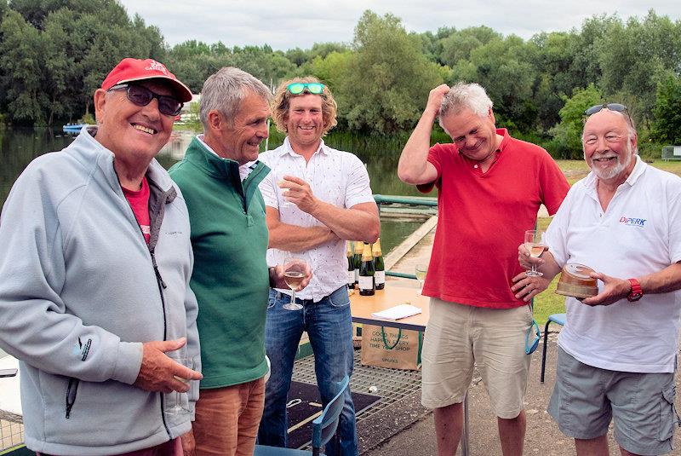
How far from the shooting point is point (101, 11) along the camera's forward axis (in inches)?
2721

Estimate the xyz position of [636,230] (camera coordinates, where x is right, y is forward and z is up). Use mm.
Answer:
(1267, 3119, -11)

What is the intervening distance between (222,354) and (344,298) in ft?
4.21

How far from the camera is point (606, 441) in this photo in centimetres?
343

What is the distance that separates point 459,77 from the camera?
214 ft

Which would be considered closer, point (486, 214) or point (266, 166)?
point (266, 166)

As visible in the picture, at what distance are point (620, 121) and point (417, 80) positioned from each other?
61547mm

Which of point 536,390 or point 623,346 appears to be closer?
point 623,346

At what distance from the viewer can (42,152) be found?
48875 mm

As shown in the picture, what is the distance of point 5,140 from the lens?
2208 inches

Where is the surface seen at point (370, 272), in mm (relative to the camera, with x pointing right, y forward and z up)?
(218, 5262, -320)

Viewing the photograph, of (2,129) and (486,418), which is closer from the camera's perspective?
(486,418)

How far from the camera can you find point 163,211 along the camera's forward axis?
2.37 m

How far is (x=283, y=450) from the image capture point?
316cm

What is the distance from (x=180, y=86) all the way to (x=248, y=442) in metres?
1.42

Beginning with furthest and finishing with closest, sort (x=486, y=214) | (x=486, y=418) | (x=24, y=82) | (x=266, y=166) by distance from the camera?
(x=24, y=82)
(x=486, y=418)
(x=486, y=214)
(x=266, y=166)

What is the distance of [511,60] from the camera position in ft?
203

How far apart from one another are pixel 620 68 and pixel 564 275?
2109 inches

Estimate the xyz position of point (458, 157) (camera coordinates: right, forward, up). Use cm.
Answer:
(62, 384, 37)

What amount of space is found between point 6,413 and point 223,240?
1267 mm

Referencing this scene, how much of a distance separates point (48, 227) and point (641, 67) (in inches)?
2125

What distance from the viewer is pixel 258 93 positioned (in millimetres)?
2801

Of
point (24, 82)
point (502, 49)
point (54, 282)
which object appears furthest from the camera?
point (502, 49)
